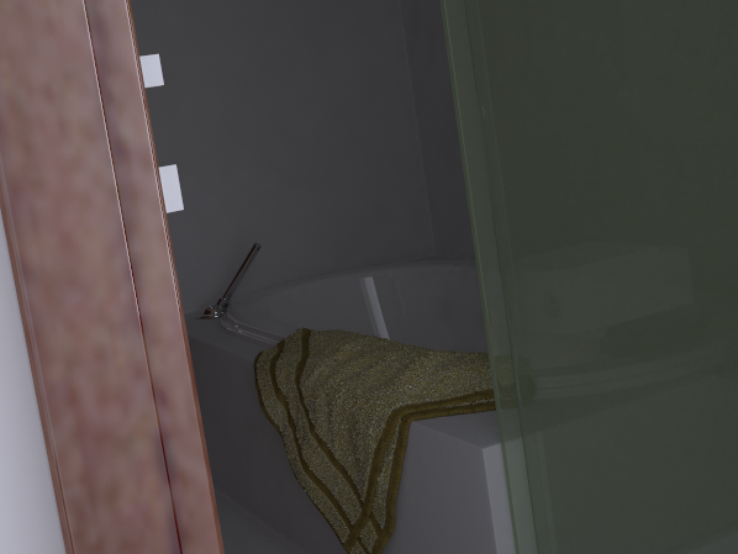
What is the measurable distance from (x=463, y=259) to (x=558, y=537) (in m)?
1.93

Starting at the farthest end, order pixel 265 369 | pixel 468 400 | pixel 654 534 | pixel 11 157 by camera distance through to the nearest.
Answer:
pixel 265 369 > pixel 468 400 > pixel 654 534 > pixel 11 157

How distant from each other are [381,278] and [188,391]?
2.93 metres

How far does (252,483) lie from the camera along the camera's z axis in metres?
2.85

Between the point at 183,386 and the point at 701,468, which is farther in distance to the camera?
the point at 701,468

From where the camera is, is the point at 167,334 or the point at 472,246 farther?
the point at 472,246

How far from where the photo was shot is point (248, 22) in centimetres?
344

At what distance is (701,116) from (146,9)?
230 cm

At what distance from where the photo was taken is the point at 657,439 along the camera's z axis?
1.54 m

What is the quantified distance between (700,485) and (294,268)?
7.31ft

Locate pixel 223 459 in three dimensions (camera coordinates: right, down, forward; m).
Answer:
(-0.40, 0.50, 3.01)

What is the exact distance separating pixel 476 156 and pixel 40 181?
4.16 feet

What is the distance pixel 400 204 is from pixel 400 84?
407 mm

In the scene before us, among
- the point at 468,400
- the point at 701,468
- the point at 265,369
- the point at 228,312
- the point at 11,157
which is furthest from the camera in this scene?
the point at 228,312

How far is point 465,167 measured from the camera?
174 centimetres

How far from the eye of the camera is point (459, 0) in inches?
67.2

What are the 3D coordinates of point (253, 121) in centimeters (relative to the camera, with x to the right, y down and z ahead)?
(-37, -50, 347)

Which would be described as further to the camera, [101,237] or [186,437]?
[186,437]

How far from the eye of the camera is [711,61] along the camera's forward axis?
4.30ft

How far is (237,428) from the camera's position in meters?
2.86

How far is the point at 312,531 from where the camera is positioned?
255 centimetres

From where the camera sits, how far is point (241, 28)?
3.43m

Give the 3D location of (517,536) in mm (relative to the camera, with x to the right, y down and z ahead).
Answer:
(242, 426, 1842)
